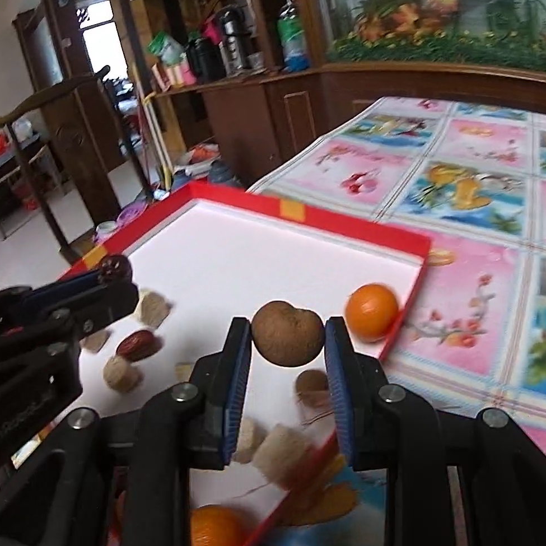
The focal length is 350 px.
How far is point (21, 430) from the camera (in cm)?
6.4
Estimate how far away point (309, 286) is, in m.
0.249
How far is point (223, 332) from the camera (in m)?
0.226
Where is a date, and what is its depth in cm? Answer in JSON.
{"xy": [139, 345], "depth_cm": 20.9}
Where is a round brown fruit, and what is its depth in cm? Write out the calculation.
Pixel: (288, 334)
Edge pixels: (251, 323), (322, 348)
Size in pixels = sqrt((322 - 251)**2 + (348 - 323)**2) = 75 px
True size ~ 2.5 cm
Depth = focal length * true size / size in pixels = 350 * 2.5 / 75 = 11.7 cm
